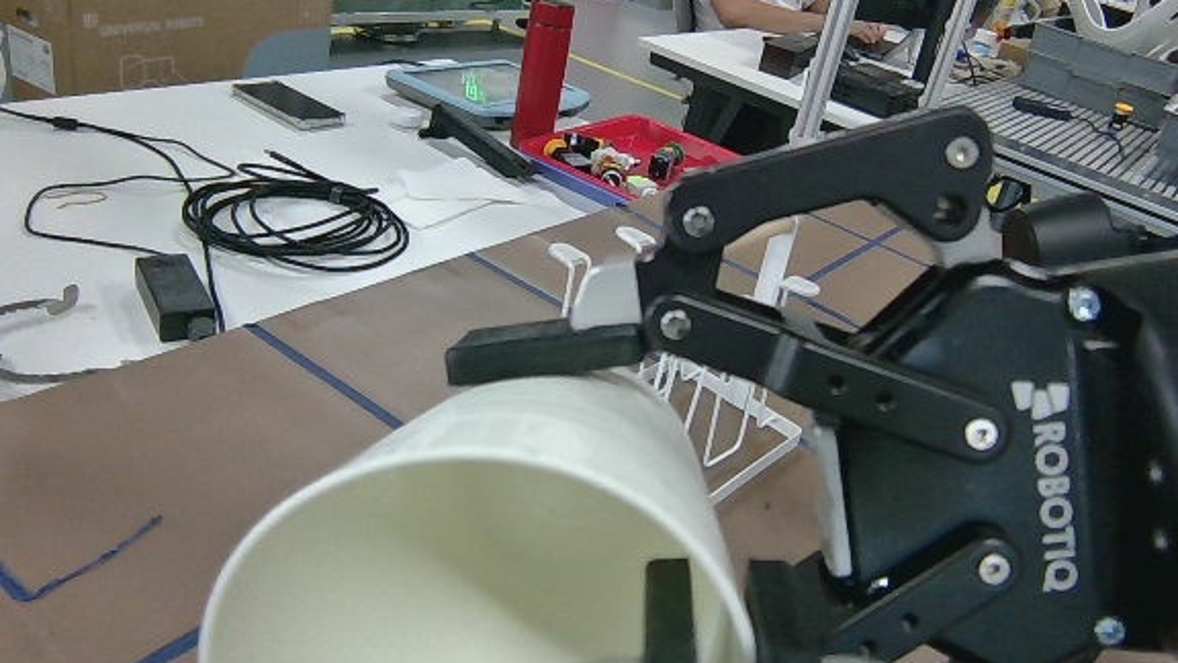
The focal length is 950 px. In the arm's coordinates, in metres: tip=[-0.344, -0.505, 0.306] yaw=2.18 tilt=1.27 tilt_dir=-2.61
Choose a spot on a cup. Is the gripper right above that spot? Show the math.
Cup: pixel (465, 563)
Going straight down, the gripper lands at: (733, 616)
Error right in the image: about -0.048 m
Error up in the image: about 0.041 m
Image right, in the arm's axes = (cos(yaw), sin(yaw)) = (cos(2.18), sin(2.18)) = (-0.572, 0.820)
Image up, in the arm's axes = (-sin(yaw), cos(yaw)) = (-0.820, -0.572)
Move = error right * image right + error up * image up = -0.048 * (-0.572, 0.820) + 0.041 * (-0.820, -0.572) = (-0.006, -0.063) m
Goal = tip + move = (-0.344, -0.505) + (-0.006, -0.063) = (-0.350, -0.568) m
Distance to move = sqrt((-0.006)^2 + (-0.063)^2) = 0.063 m
Lined up (within 0.02 m)? 0.063 >= 0.02, so no
